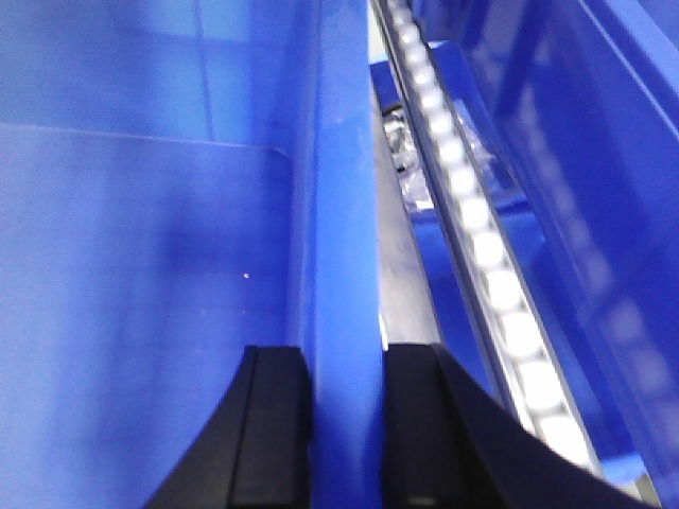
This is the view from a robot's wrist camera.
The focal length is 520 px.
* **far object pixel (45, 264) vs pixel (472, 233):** Pixel (472, 233).
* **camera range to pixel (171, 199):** 319mm.
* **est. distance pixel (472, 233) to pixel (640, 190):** 147mm.
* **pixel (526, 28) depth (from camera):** 398mm.
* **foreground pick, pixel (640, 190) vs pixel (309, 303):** Pixel (309, 303).
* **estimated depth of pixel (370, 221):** 152mm.
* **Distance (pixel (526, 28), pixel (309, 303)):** 341mm.
